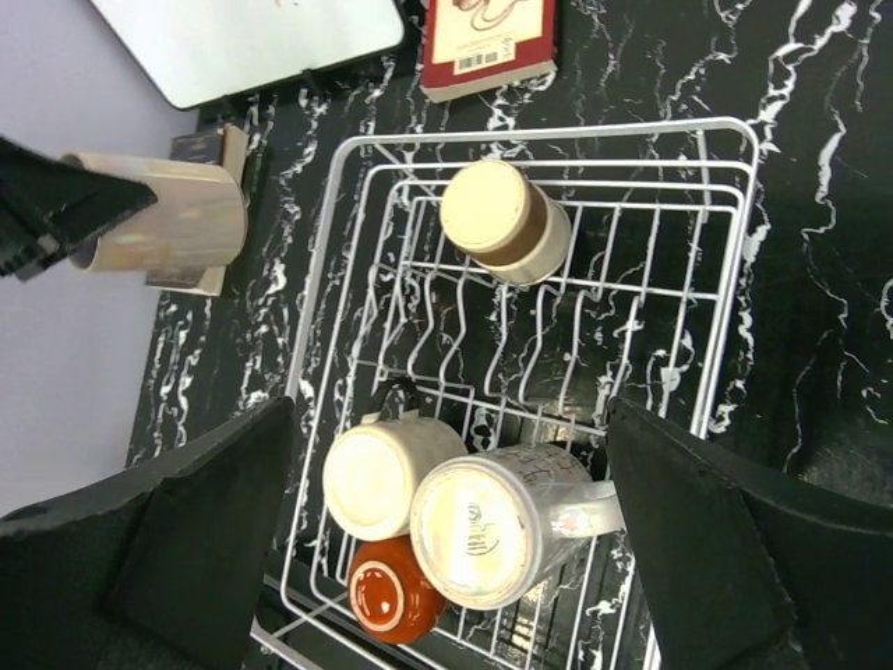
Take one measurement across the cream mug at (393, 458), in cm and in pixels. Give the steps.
True size ≈ 10.4 cm
Opposite edges: (339, 524), (428, 418)
Size in pixels = √((428 − 339)² + (524 − 418)²) = 138 px
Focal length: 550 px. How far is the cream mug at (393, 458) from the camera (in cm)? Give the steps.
Depth = focal length × true size / size in pixels = 550 × 10.4 / 138 = 41.4 cm
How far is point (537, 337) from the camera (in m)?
0.452
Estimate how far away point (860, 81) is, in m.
0.357
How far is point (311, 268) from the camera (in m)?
0.436
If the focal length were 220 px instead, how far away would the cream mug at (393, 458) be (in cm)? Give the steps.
Depth = focal length × true size / size in pixels = 220 × 10.4 / 138 = 16.6 cm
